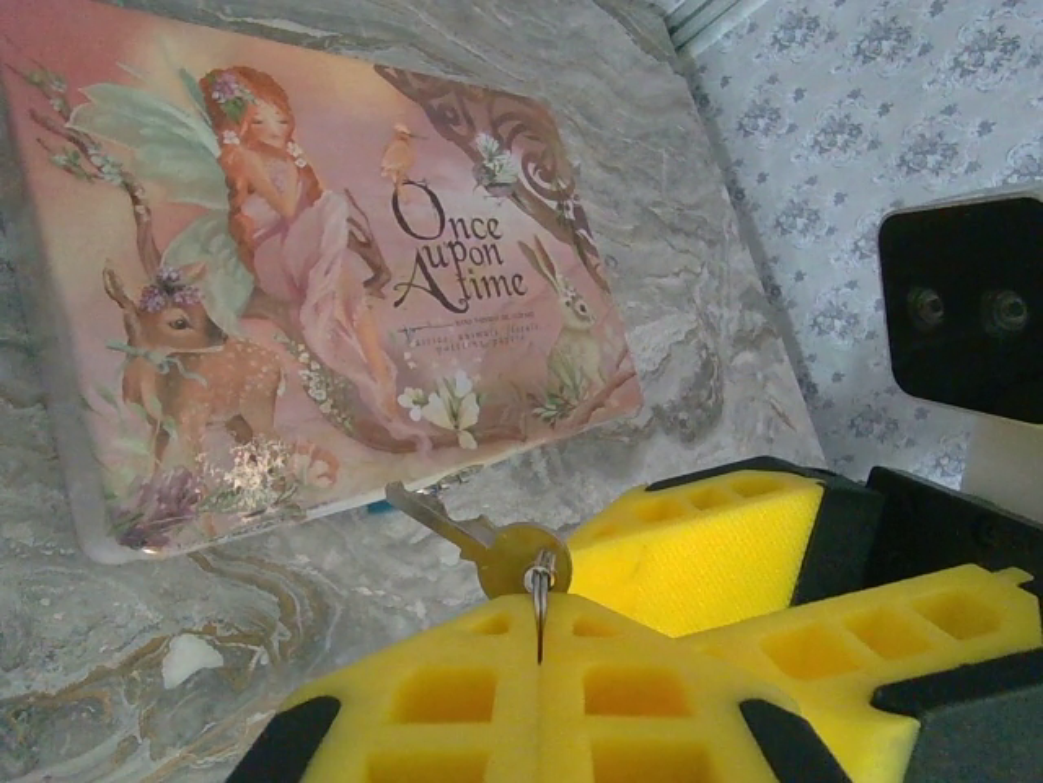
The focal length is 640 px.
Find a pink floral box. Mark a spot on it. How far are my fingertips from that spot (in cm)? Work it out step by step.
Where the fingertips would meet: at (538, 633), depth ≈ 9.3 cm
Pink floral box: at (316, 284), depth ≈ 23.0 cm
Forward = object depth - fingertip depth = 23.0 - 9.3 = 13.7 cm
Right of the fingertips ≈ -7.8 cm
Down from the fingertips ≈ -7.4 cm
Distance = √(forward² + right² + down²) = √(13.7² + (-7.8)² + (-7.4)²) = 17.4 cm
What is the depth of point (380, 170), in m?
0.263
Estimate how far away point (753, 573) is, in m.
0.136
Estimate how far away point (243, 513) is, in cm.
19.3
